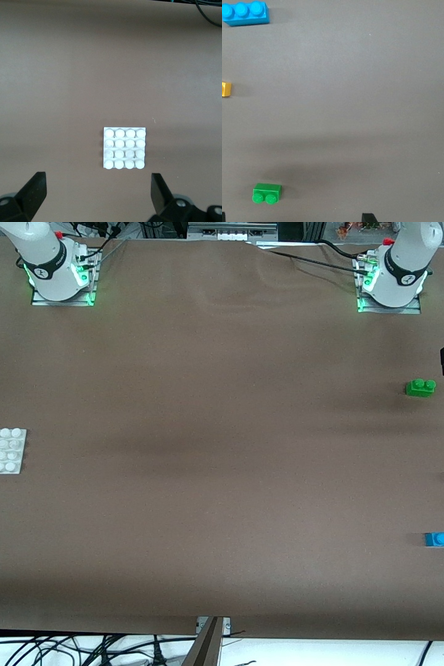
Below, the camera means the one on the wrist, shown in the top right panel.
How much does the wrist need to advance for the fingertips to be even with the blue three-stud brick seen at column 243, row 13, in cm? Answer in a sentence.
The approach-axis offset between the TCP and the blue three-stud brick seen at column 243, row 13 is 33.1 cm.
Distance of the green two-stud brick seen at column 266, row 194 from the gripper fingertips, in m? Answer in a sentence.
From the end effector fingertips to the green two-stud brick seen at column 266, row 194 it is 0.410 m.
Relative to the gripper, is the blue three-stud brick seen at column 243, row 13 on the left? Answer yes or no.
yes
